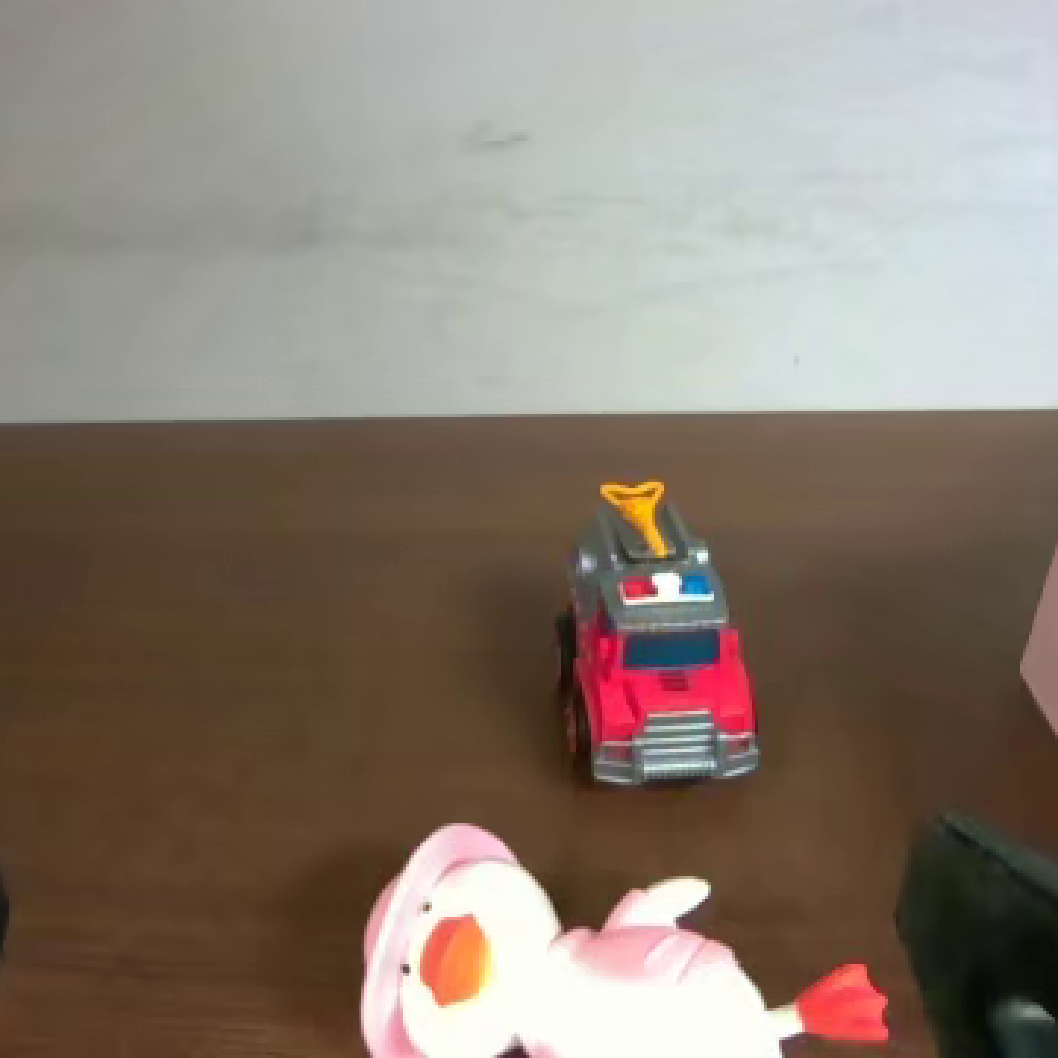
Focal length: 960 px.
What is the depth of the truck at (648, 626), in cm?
35.9
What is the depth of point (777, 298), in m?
0.58
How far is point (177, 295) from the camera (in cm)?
61.4
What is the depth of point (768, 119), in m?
0.53
